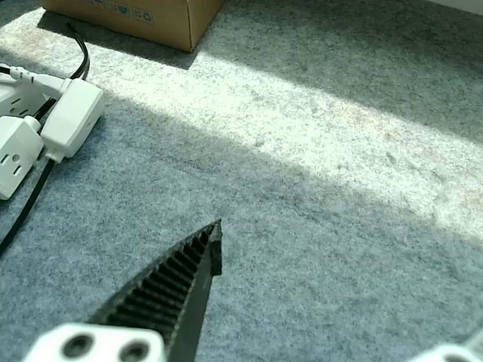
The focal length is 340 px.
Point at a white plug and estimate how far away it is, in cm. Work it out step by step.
Pixel: (76, 113)
Opposite edges: (49, 158), (92, 85)
Size in the image = sqrt((92 - 49)^2 + (158 - 85)^2) = 85 px
Real size ≈ 5.4 cm
Depth = focal length * real size / size in the image = 340 * 5.4 / 85 = 21.6 cm
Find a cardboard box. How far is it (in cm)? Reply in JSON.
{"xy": [173, 23], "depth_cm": 27.4}
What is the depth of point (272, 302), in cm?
19.5
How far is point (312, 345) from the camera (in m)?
0.19
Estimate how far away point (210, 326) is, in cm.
18.7
